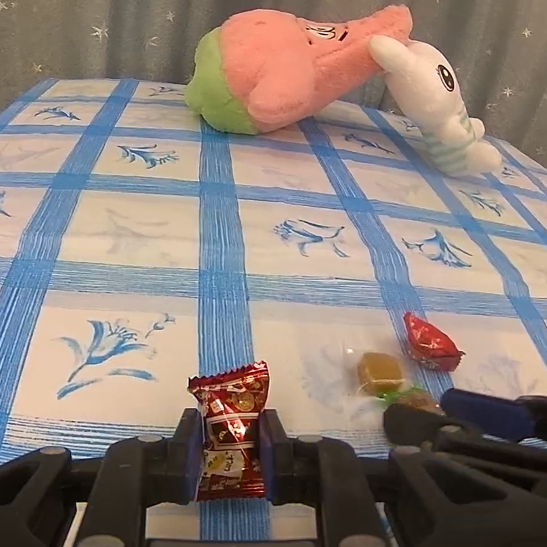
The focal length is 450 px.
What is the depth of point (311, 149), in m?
0.43
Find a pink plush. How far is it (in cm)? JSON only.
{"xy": [285, 66], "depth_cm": 35.5}
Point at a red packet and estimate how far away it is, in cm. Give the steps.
Position in the image: (232, 400)
Endpoints: (228, 372), (234, 496)
Span in pixels = √((234 − 228)² + (496 − 372)²) = 124 px
Actual span ≈ 4.4 cm
Distance from the camera = focal length × actual span ÷ span in pixels = 450 × 4.4 ÷ 124 = 16.0 cm
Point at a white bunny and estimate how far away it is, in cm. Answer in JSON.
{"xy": [421, 82], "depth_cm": 36.1}
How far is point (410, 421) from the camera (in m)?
0.18
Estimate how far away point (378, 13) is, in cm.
36.7
